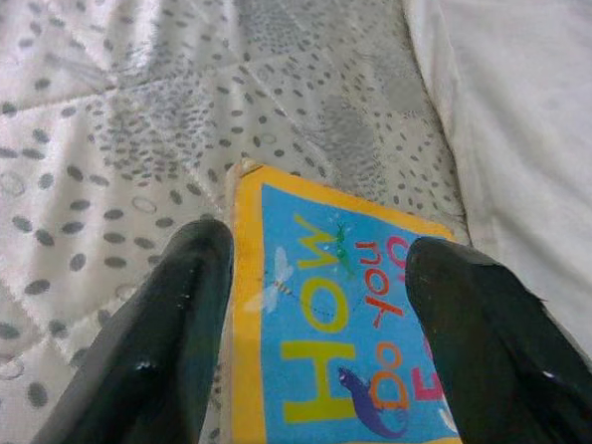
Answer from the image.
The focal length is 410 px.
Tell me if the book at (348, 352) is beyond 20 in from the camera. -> no
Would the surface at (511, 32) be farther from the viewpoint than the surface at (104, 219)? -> yes
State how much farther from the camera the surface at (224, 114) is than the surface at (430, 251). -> The surface at (224, 114) is farther from the camera than the surface at (430, 251) by 6.5 in.
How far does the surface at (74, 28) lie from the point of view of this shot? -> The estimated depth of the surface at (74, 28) from the camera is 9.2 in.
